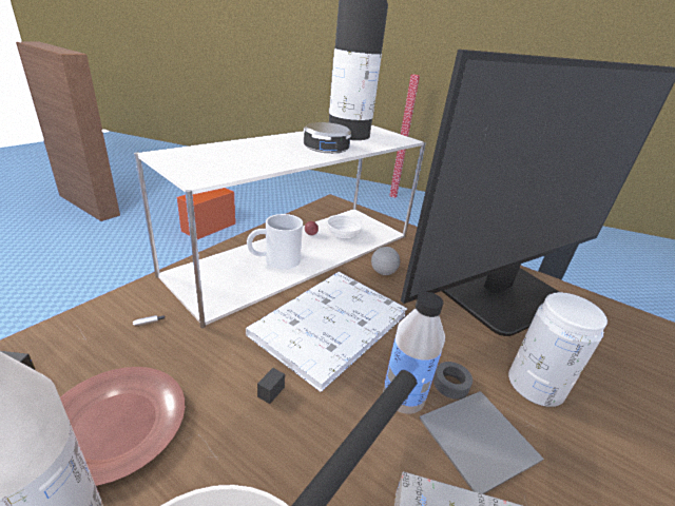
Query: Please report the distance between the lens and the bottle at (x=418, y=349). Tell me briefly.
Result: Roughly 45.2 cm.
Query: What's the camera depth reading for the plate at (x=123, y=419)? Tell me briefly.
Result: About 46.0 cm from the camera.
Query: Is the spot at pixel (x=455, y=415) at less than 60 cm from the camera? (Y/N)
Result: Y
